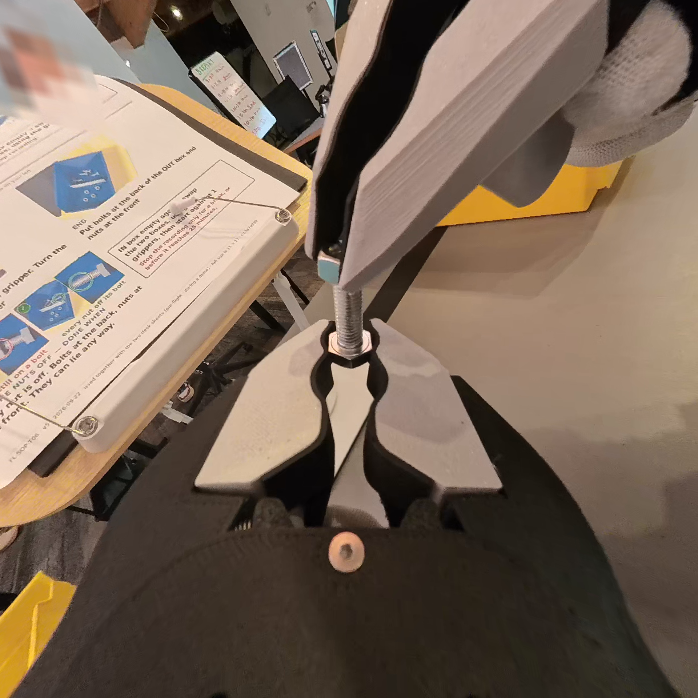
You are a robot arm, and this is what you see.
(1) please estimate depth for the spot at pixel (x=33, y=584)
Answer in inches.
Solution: roughly 9.3 inches
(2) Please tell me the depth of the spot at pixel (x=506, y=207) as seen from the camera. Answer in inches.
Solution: roughly 13.6 inches
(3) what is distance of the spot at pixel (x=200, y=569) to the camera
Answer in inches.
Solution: roughly 1.9 inches
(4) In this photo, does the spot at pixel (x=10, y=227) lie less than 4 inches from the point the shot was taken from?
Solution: no
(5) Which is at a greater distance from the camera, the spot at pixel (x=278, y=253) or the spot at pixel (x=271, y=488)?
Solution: the spot at pixel (x=278, y=253)
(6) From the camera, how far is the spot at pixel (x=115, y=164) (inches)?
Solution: roughly 9.7 inches
